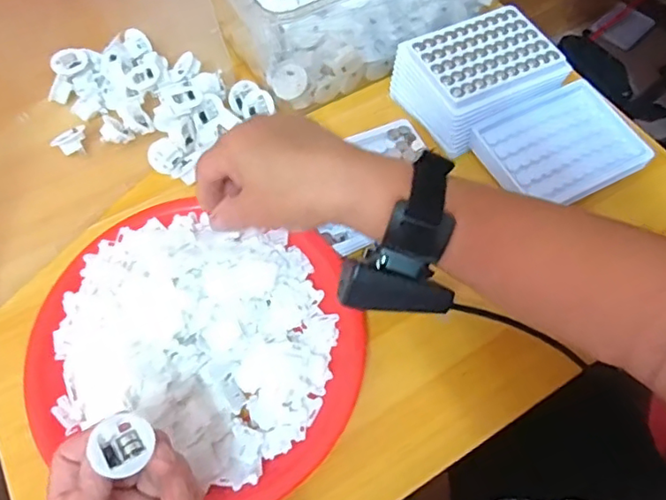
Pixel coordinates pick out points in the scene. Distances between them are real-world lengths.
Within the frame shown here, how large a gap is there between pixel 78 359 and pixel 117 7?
33.8 cm

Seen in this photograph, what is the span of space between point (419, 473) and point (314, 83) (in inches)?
13.04

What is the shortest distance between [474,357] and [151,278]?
0.793 ft

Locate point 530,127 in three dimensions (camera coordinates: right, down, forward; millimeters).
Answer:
(179, -112, 510)

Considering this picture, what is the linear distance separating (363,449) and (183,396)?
125 mm

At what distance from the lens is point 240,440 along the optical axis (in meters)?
0.393

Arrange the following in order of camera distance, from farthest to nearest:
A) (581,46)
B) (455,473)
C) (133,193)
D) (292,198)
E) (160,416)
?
(581,46)
(455,473)
(133,193)
(160,416)
(292,198)

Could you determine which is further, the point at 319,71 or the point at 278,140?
the point at 319,71

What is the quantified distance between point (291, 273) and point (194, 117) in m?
0.179

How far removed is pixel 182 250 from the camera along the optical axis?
43.8 centimetres

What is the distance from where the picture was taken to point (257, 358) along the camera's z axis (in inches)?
16.49

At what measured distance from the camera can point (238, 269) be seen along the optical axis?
43.9 cm

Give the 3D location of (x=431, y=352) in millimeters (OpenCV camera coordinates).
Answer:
(72, 74, 434)

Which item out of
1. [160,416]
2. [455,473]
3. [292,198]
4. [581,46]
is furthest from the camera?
[581,46]

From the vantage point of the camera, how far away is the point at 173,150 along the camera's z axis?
0.491 meters

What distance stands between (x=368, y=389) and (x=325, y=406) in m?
0.034

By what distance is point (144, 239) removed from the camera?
0.448m

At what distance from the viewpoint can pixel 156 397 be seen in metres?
0.386

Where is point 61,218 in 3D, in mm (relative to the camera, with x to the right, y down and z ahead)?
(-230, -27, 477)

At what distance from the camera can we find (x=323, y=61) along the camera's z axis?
20.07 inches

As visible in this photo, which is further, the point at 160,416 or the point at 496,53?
the point at 496,53

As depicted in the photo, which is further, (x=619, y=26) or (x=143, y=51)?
(x=619, y=26)

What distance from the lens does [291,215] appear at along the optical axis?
0.345 metres
